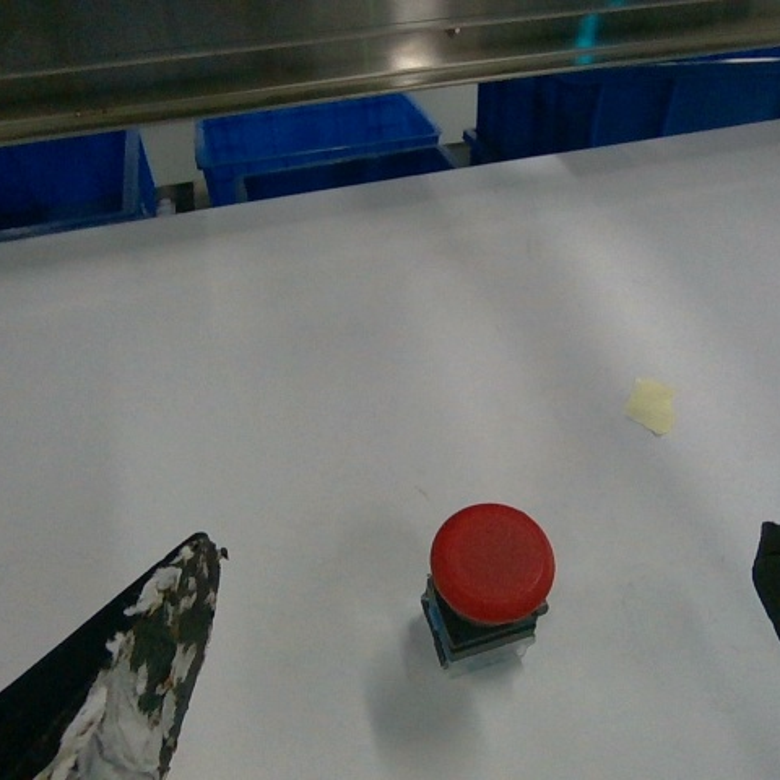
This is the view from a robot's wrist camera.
Operator: Along the direction of approach, how far does the red button near (x=491, y=574) lie ahead of the tips?
Robot: 2.6in along the approach axis.
